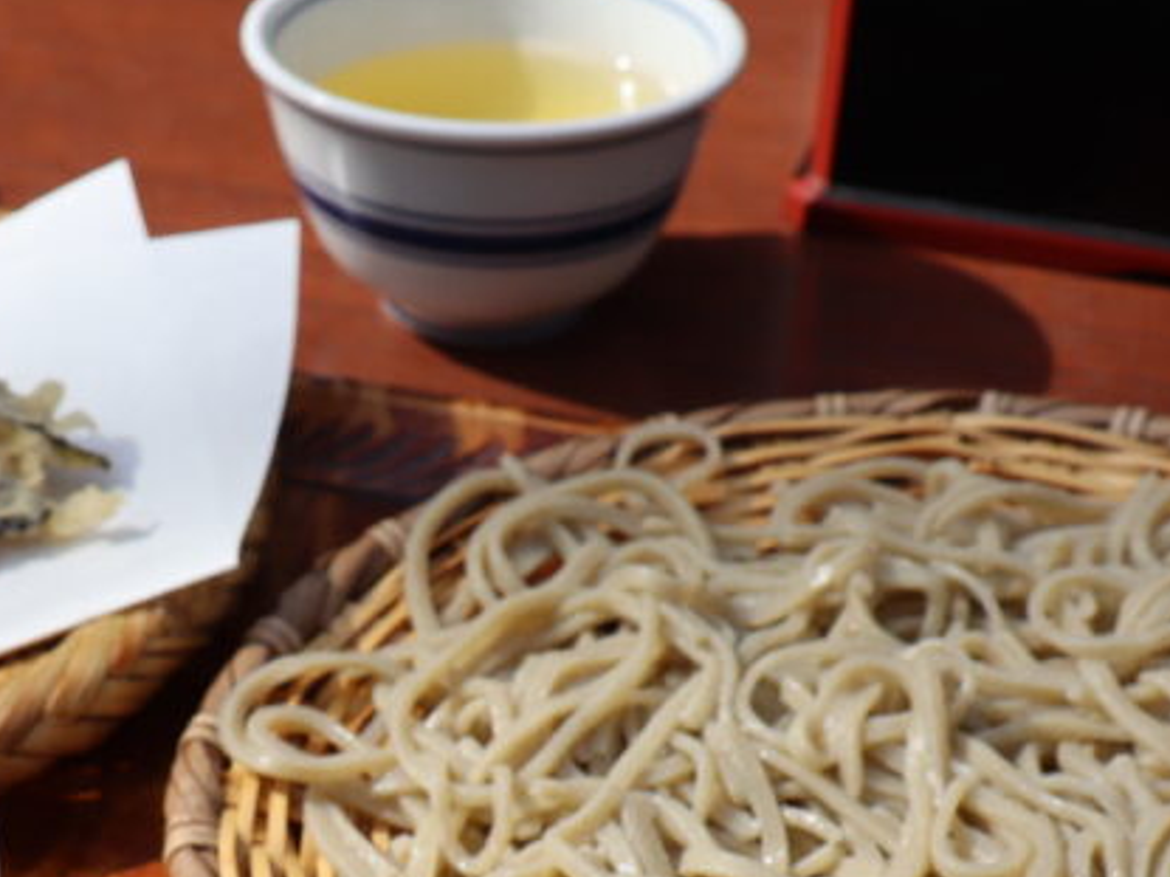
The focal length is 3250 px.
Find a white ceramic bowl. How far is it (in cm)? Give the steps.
Position in the image: (486, 176)
Opposite edges: (277, 125), (697, 125)
Size in the image = 697 − 277 = 420 px
Physical size ≈ 7.3 cm
Distance = focal length × physical size ÷ size in the image = 3250 × 7.3 ÷ 420 = 56.5 cm
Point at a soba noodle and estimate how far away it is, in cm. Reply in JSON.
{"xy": [974, 875], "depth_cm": 45.5}
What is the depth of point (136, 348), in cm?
55.0
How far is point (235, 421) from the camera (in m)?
0.523
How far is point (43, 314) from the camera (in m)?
0.562
